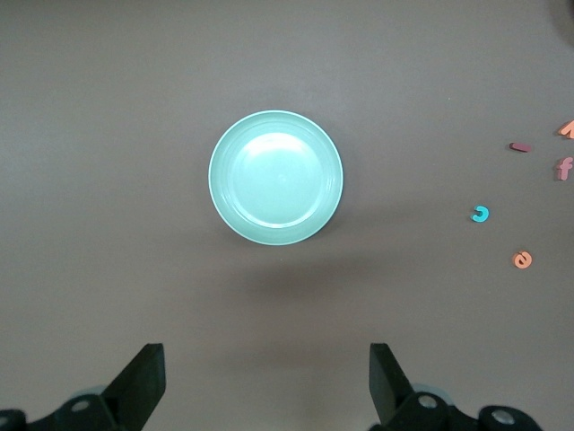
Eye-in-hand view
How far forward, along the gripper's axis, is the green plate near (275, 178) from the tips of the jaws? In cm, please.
37.0 centimeters.

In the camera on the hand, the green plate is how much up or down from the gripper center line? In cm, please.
Up: 9.2 centimeters.

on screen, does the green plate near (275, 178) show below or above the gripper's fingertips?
Above.

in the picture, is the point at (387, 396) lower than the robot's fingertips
Yes.

